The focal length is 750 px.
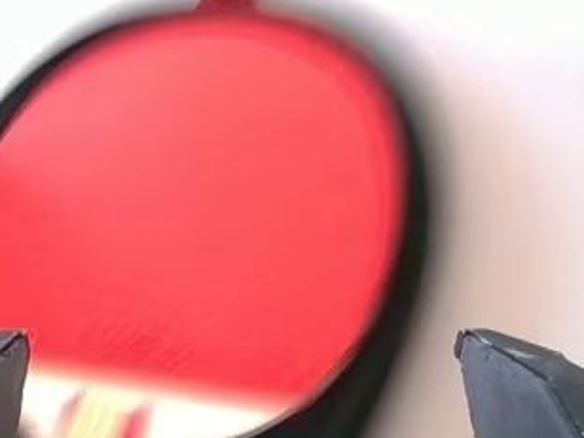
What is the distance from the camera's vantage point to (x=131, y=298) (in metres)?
0.216

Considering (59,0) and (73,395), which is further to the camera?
(59,0)

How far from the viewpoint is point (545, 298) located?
222 mm

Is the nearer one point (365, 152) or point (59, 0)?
point (365, 152)

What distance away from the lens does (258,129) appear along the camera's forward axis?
0.239 metres

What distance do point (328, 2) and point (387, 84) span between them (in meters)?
0.048

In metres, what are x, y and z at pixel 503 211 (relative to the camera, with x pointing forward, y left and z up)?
(0.240, -0.063, 0.001)

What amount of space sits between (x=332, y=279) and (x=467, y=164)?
0.070 metres

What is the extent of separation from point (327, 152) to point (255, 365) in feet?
0.226

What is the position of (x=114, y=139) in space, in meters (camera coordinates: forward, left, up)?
(0.248, 0.059, 0.026)

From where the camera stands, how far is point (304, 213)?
0.221 metres

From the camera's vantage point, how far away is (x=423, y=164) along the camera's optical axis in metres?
0.254

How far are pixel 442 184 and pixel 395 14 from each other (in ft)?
0.257

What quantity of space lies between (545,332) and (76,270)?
0.137 metres

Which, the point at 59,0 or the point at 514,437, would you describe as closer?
the point at 514,437

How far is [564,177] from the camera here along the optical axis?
24.3cm

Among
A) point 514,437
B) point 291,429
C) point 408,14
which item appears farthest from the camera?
point 408,14

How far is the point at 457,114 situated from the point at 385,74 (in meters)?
0.032

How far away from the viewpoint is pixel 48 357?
20.9 centimetres

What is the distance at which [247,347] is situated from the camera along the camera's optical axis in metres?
0.201

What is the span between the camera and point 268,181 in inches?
9.01

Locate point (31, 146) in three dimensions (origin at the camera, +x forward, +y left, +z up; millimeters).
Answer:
(253, 90, 25)

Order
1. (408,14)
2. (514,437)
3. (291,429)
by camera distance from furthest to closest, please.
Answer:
1. (408,14)
2. (291,429)
3. (514,437)
